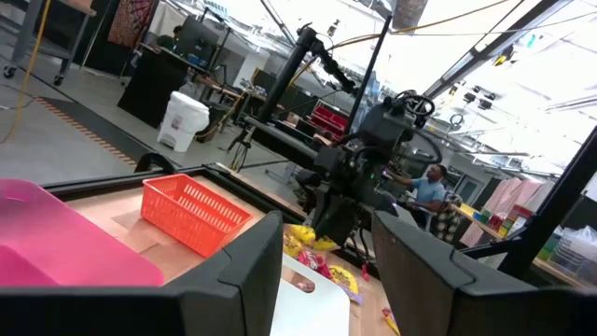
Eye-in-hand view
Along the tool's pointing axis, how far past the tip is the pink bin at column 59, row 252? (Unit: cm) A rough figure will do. 15 cm
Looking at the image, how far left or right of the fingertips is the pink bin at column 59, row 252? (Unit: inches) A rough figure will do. 10 in left
